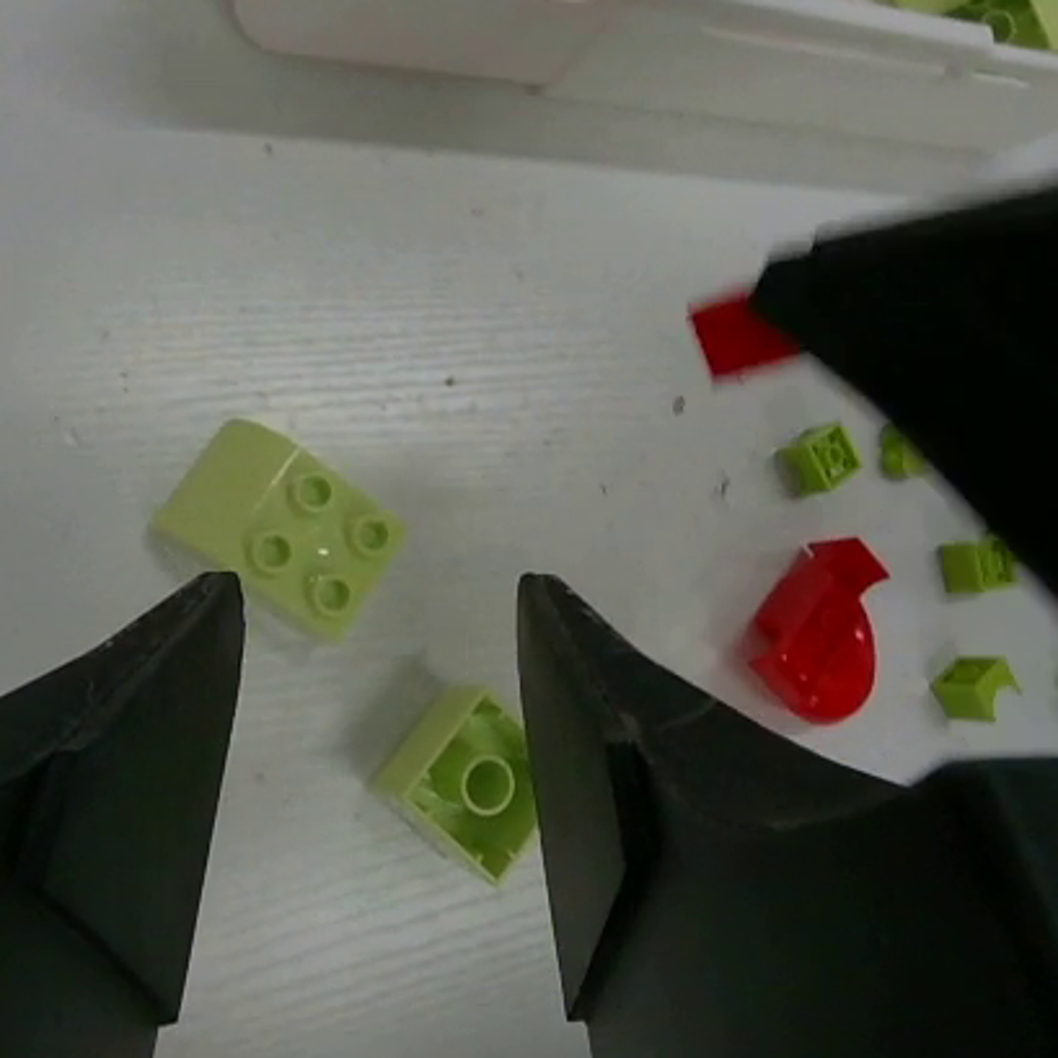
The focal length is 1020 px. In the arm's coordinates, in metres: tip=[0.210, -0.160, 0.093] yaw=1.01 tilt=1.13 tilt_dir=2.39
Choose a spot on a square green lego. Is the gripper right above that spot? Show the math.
Square green lego: pixel (257, 505)
Going straight down, the gripper lands at: (280, 623)
Error right in the image ≈ -0.007 m
Error up in the image ≈ 0.025 m
Image right, in the arm's axes = (cos(yaw), sin(yaw)) = (cos(1.01), sin(1.01)) = (0.532, 0.847)
Image up, in the arm's axes = (-sin(yaw), cos(yaw)) = (-0.847, 0.532)
Move = error right × image right + error up × image up = -0.007 × (0.532, 0.847) + 0.025 × (-0.847, 0.532) = (-0.025, 0.007) m
Target = tip + move = (0.210, -0.160) + (-0.025, 0.007) = (0.185, -0.153) m
Distance to move = √((-0.025)² + 0.007²) = 0.026 m
Lined up (within 0.02 m)? 0.026 ≥ 0.02, so no
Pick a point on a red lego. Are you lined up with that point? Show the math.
Red lego: pixel (816, 660)
Going straight down, the gripper lands at: (280, 623)
Error right in the image ≈ 0.145 m
Error up in the image ≈ -0.008 m
Image right, in the arm's axes = (cos(yaw), sin(yaw)) = (cos(1.01), sin(1.01)) = (0.532, 0.847)
Image up, in the arm's axes = (-sin(yaw), cos(yaw)) = (-0.847, 0.532)
Move = error right × image right + error up × image up = 0.145 × (0.532, 0.847) + (-0.008) × (-0.847, 0.532) = (0.084, 0.119) m
Target = tip + move = (0.210, -0.160) + (0.084, 0.119) = (0.294, -0.041) m
Distance to move = √(0.084² + 0.119²) = 0.146 m
Lined up (within 0.02 m)? 0.146 ≥ 0.02, so no
